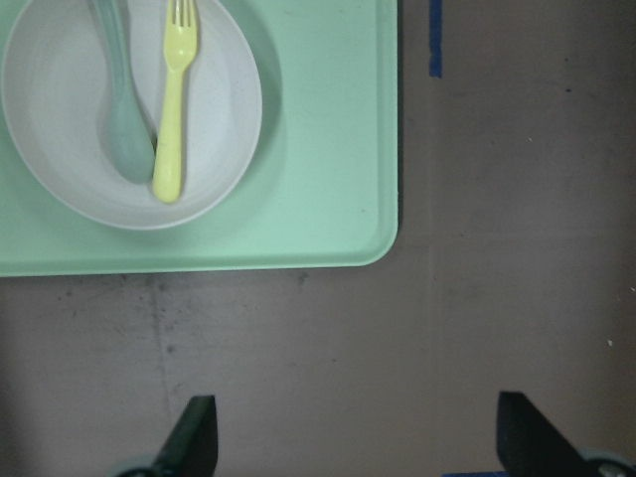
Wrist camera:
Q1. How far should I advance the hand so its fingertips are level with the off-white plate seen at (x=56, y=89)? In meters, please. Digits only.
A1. 0.216

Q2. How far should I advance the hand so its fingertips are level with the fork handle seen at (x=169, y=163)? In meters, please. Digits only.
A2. 0.217

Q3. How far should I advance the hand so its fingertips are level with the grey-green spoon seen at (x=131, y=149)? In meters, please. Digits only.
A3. 0.219

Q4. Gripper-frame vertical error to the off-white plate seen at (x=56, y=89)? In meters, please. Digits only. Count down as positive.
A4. -0.154

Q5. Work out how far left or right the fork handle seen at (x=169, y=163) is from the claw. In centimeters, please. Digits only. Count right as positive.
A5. -13.4

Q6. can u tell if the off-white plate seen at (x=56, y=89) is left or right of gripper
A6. left

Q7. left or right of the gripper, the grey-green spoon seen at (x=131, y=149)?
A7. left

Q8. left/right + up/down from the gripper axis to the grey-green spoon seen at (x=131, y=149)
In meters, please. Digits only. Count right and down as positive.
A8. -0.165, -0.108

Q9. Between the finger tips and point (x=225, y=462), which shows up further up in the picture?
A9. the finger tips

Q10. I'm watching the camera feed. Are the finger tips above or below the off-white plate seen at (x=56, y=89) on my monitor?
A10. below

